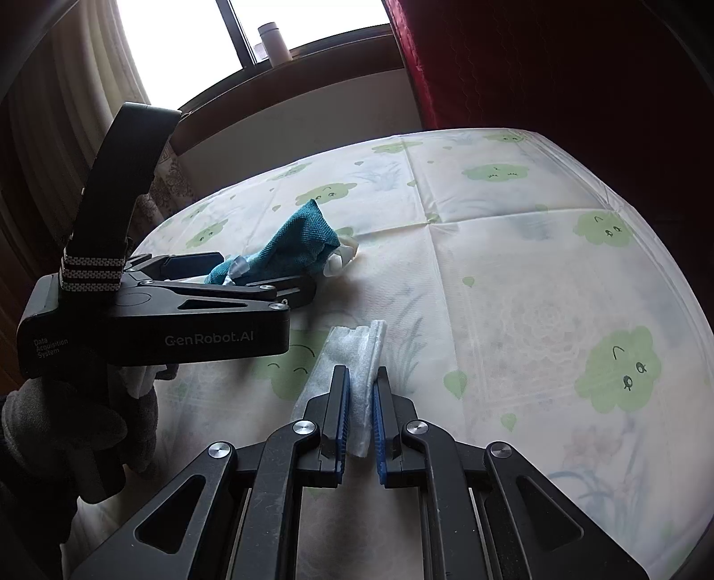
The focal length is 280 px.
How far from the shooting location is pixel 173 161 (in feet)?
2.22

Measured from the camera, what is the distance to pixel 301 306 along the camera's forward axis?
0.572 ft

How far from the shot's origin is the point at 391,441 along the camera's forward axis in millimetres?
73

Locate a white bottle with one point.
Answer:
(274, 43)

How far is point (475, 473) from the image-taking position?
61 millimetres

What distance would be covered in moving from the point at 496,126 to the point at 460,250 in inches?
16.53

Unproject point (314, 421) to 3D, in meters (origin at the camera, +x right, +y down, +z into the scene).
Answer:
(-0.014, 0.039, 0.083)

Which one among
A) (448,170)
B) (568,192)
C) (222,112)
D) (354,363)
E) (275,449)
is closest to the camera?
(275,449)

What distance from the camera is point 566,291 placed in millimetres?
125

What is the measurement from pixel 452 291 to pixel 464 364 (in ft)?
0.15

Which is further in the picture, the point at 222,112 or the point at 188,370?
the point at 222,112

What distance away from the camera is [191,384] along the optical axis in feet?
0.52

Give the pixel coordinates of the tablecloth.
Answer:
(512,267)

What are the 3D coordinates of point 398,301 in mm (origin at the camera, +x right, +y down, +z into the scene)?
(23, -1, 156)

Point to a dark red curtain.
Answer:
(446, 67)

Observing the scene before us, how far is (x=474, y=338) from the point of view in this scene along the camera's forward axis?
0.419ft

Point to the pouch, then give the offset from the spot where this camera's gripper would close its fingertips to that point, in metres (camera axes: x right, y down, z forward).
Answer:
[294,246], offset (-0.039, -0.070, 0.029)

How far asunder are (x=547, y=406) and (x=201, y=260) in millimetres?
230

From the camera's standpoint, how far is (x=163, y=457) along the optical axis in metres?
0.12

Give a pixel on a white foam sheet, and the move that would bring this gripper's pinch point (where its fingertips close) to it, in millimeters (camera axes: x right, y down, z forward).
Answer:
(357, 348), offset (-1, -15, -2)

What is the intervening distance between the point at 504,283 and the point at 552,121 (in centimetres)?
49.7

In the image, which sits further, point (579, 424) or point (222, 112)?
point (222, 112)
